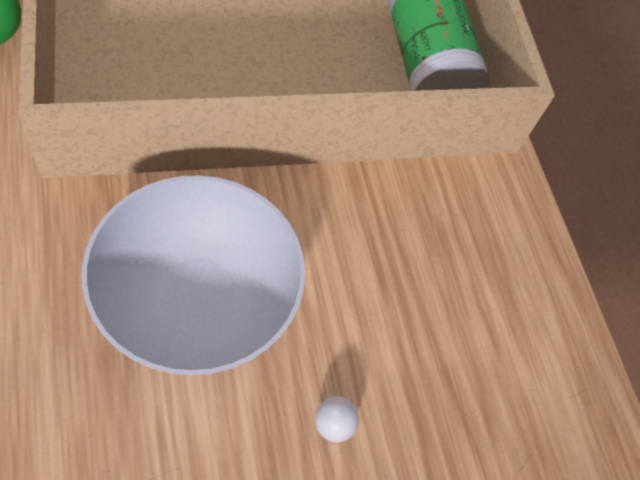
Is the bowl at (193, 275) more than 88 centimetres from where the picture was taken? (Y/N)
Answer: N.
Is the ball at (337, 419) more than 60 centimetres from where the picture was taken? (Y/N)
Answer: N.
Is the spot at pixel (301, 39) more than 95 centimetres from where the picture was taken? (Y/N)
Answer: N.
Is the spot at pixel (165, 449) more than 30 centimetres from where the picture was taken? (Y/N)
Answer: Y.
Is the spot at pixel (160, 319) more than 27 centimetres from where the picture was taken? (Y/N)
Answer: Y.
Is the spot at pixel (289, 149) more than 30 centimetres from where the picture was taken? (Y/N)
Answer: Y.
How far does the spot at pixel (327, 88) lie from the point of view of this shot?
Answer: The camera depth at the spot at pixel (327, 88) is 60.9 centimetres.
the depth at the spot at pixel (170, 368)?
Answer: The spot at pixel (170, 368) appears at a camera distance of 43.4 centimetres.
